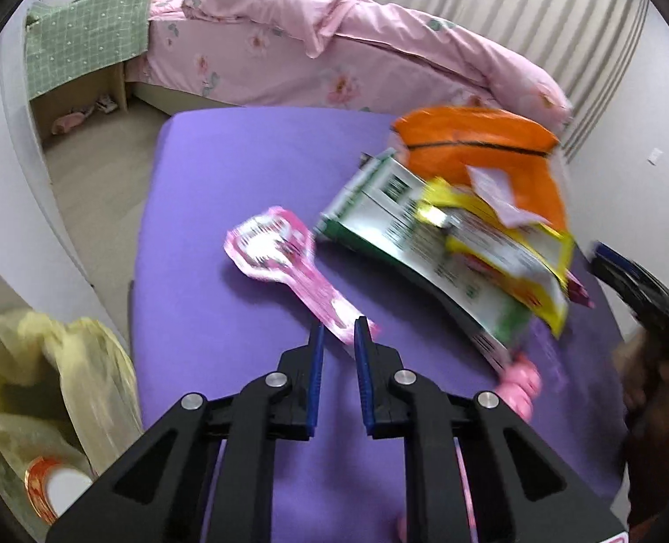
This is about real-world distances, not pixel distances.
The distance of the spot at pixel (196, 55) from the spot at pixel (310, 125) is about 0.91 m.
Between the spot at pixel (258, 443) and the spot at pixel (515, 390), the distance is 0.15 m.
Weighing the spot at pixel (258, 443) against the spot at pixel (310, 125) for camera distance, the nearer is the spot at pixel (258, 443).
The spot at pixel (196, 55) is at a depth of 0.68 m.
